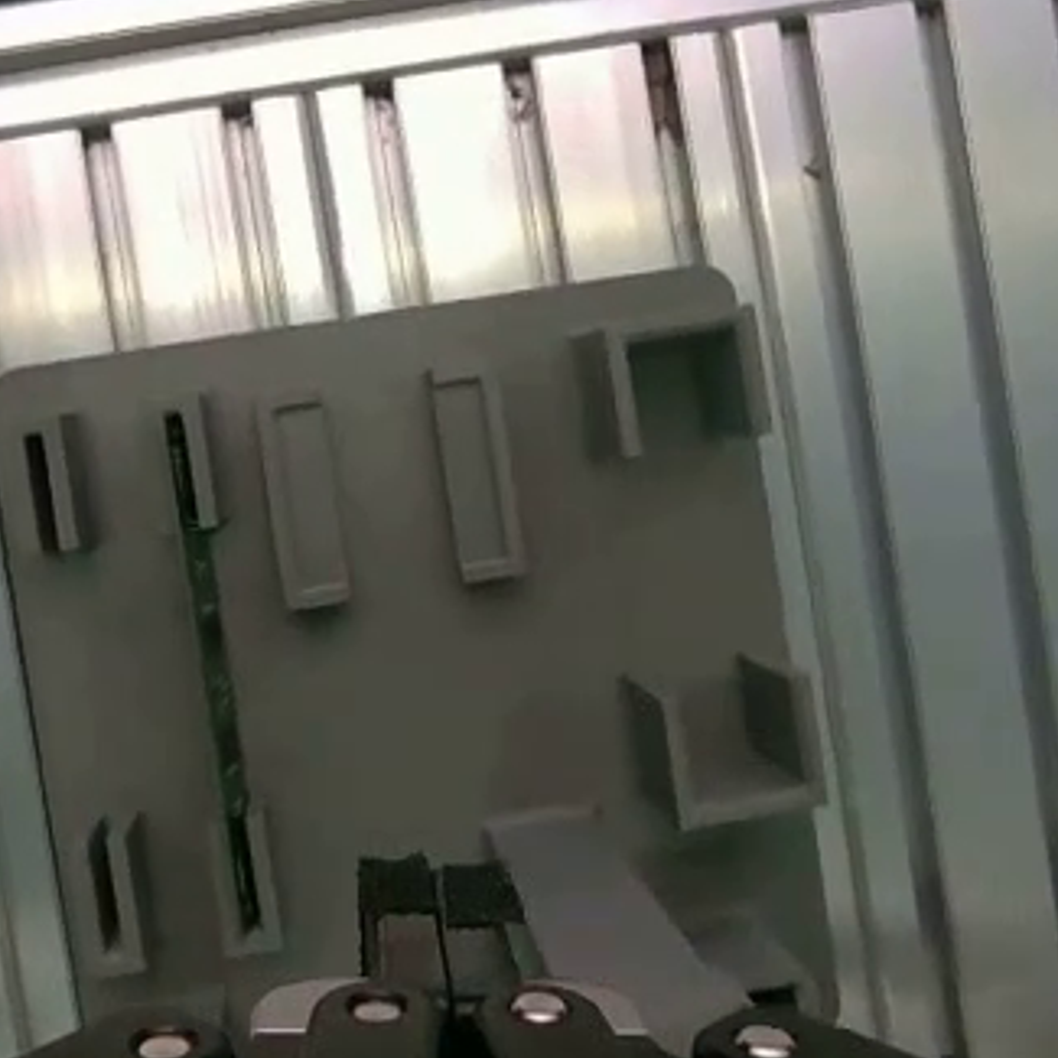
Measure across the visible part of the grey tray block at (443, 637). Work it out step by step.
Physical span ≈ 20.5 cm
Edge pixels: (33, 702), (776, 585)
Span in the image = √((776 − 33)² + (702 − 585)²) = 752 px
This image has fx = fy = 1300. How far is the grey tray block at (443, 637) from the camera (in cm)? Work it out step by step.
Depth = focal length × physical span / span in the image = 1300 × 20.5 / 752 = 35.4 cm
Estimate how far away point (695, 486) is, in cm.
35.3
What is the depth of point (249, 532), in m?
0.349
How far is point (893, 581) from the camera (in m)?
0.362
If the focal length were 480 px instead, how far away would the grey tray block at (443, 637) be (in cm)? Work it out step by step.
Depth = focal length × physical span / span in the image = 480 × 20.5 / 752 = 13.1 cm
